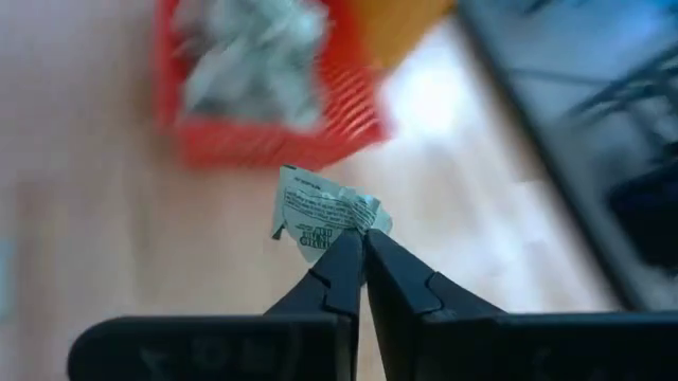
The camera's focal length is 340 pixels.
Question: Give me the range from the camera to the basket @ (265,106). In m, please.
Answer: 0.187 metres

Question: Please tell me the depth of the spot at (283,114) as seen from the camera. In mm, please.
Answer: 187 millimetres

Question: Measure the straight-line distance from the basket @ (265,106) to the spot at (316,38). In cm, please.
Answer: 4.9 centimetres

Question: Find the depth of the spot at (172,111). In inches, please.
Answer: 5.4 inches

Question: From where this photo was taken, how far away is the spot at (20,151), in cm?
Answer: 15.5 centimetres

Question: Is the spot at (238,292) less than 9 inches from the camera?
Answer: yep

